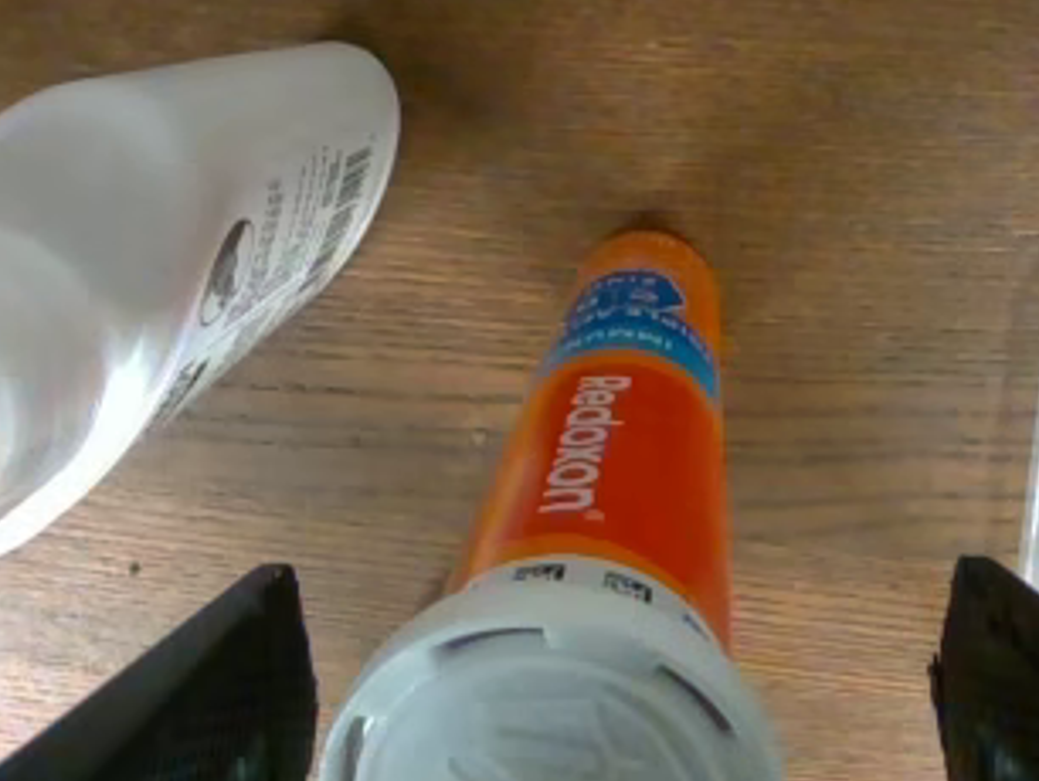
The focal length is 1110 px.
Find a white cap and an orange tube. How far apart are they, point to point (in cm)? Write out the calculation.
White cap: pixel (551, 718), depth ≈ 7.7 cm
Orange tube: pixel (606, 514), depth ≈ 9.4 cm
Gap in the image plane ≈ 1.1 cm
Depth gap = 9.4 - 7.7 = 1.7 cm
Straight-line distance = √(gap in the image plane² + depth gap²) = √(1.1² + 1.7²) = 2.0 cm
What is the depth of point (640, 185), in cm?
20.7
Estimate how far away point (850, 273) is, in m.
0.208
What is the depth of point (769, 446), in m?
0.216
